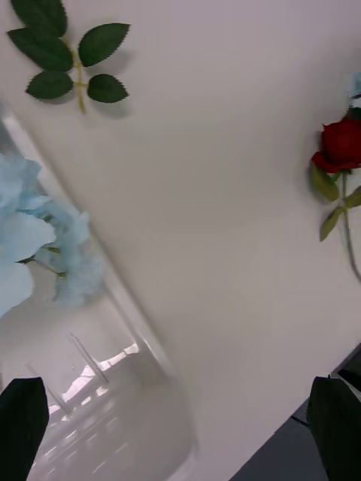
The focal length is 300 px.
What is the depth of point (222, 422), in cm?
41.3
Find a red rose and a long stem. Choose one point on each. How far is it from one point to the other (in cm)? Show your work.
Red rose: pixel (342, 144), depth ≈ 39.9 cm
Long stem: pixel (347, 233), depth ≈ 48.9 cm
Offset in the image plane ≈ 13.3 cm
Depth offset = 48.9 - 39.9 = 9.0 cm
Distance = √(offset in the image plane² + depth offset²) = √(13.3² + 9.0²) = 16.1 cm
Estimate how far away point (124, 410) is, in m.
0.330
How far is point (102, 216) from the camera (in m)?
0.329
